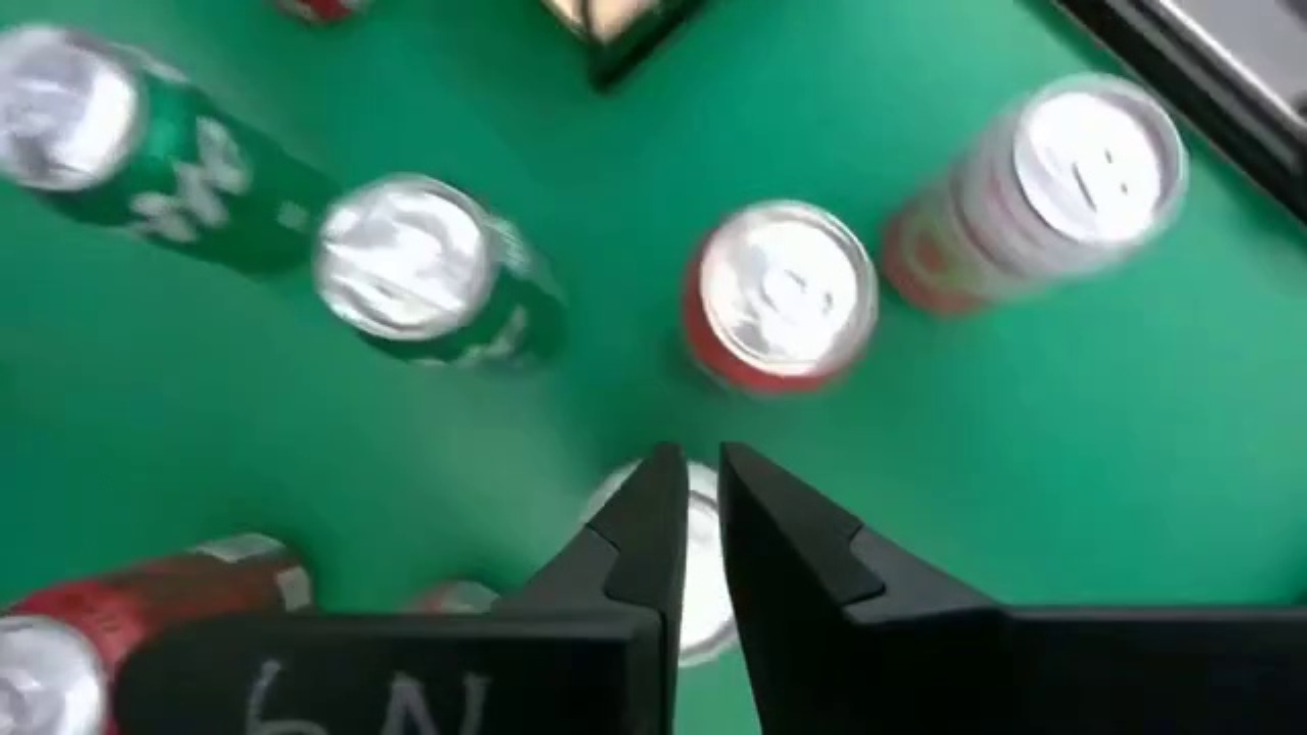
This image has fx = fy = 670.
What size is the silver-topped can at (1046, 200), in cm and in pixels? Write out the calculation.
Physical span ≈ 11.5 cm
Endpoints: (912, 301), (1165, 112)
Apparent span = sqrt((1165 - 912)^2 + (301 - 112)^2) = 316 px
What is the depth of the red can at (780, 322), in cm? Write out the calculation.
Physical span ≈ 6.0 cm
Endpoints: (780, 203), (780, 393)
Apparent span = 393 - 203 = 190 px
Distance = focal length * physical span / apparent span = 670 * 6.0 / 190 = 21.2 cm
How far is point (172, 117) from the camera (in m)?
0.224
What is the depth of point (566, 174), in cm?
33.4
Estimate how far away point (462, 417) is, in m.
0.324
